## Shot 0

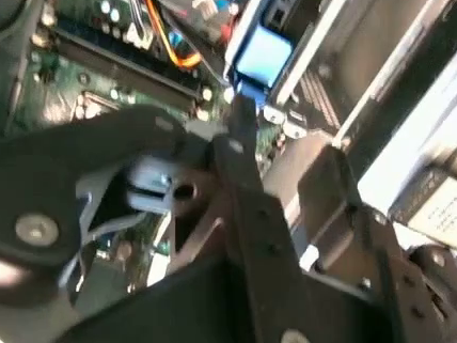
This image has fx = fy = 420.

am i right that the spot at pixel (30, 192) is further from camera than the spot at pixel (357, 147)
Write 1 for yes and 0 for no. 0
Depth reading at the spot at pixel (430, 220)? I'd estimate 46.5 cm.
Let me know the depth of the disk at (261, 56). 23.5 cm.
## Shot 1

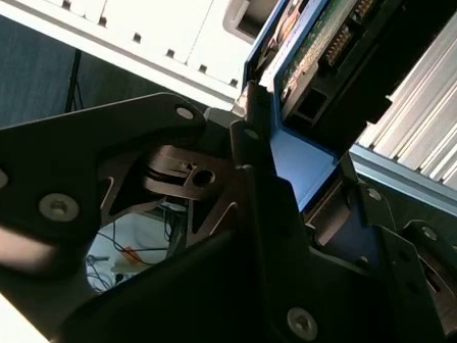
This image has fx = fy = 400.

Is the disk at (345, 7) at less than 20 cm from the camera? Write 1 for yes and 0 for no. 1
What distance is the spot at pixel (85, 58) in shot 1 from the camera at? That's 128.8 cm.
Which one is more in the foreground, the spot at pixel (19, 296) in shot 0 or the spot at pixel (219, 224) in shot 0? Going with the spot at pixel (19, 296) in shot 0.
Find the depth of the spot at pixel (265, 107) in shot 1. Somewhere near 13.9 cm.
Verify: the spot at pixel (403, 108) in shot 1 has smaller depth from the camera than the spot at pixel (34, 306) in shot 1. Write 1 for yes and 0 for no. 0
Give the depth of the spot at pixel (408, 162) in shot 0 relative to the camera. 44.1 cm from the camera.
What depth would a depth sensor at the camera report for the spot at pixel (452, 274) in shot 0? 10.8 cm, roughly.
